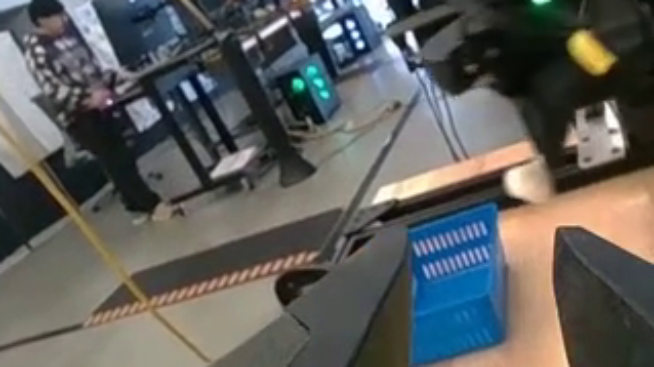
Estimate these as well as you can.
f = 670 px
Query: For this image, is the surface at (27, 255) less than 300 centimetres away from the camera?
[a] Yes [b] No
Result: [b]
